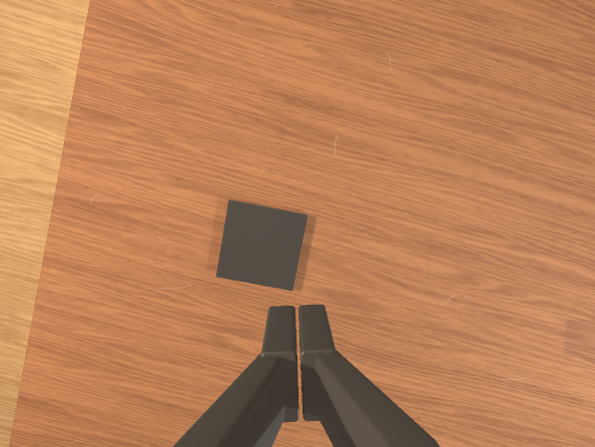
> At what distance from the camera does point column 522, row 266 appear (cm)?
29.9
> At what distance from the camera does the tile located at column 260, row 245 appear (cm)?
28.6
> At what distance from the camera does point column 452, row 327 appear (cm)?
30.7
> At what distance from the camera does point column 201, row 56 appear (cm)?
27.0
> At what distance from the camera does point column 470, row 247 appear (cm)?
29.6
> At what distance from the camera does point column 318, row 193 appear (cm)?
28.8
